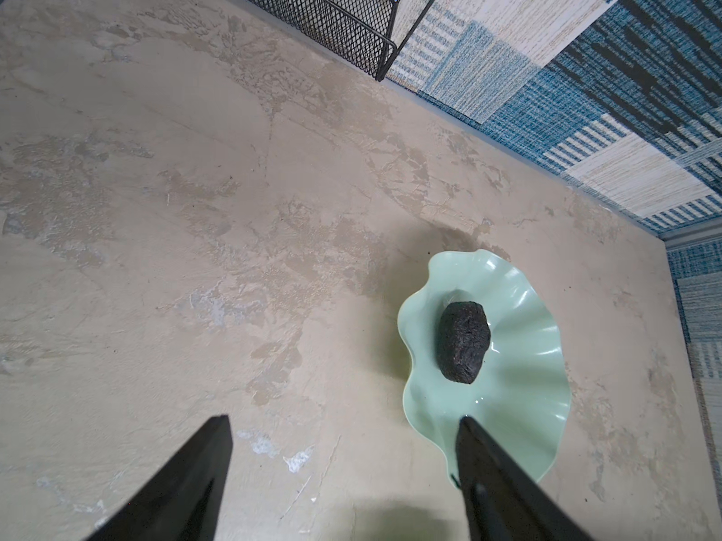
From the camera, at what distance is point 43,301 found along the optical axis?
22.1 centimetres

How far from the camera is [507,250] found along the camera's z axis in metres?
0.476

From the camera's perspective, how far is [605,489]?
44.0cm

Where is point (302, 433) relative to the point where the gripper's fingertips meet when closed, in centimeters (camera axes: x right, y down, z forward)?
(-4.9, 9.4, 18.9)

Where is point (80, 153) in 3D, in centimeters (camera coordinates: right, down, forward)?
(-25.3, -9.9, 25.5)

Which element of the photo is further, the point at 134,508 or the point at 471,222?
the point at 471,222

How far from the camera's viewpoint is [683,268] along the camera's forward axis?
733mm

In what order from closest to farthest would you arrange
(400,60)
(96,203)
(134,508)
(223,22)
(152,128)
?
(134,508) → (96,203) → (152,128) → (223,22) → (400,60)

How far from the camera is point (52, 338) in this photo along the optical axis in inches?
8.63

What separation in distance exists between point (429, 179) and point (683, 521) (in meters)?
0.608

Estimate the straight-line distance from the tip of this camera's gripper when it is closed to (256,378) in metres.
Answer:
0.208

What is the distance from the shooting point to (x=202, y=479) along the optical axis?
0.077 m

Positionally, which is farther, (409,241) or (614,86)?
(614,86)

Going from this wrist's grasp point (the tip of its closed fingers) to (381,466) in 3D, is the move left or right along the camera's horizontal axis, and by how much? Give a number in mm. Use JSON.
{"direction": "right", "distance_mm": 26}

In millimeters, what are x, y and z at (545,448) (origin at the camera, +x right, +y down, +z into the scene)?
(190, 172, 332)

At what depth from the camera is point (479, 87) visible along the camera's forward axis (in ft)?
1.574

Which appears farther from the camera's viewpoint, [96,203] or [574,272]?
[574,272]

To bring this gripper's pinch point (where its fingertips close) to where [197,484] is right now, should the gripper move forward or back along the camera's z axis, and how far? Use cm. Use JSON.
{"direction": "back", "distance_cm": 2.1}

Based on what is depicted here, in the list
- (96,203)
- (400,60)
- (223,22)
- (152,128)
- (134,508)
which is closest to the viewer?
(134,508)

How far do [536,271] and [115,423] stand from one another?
547 mm

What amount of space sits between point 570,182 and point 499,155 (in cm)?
22.6

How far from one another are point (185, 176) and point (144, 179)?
35 millimetres

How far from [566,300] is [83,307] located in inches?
24.24

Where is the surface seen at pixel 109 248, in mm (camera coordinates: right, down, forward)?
(-218, -18, 249)

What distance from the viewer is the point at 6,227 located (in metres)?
0.221

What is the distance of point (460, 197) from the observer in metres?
0.458

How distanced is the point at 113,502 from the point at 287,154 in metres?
0.329
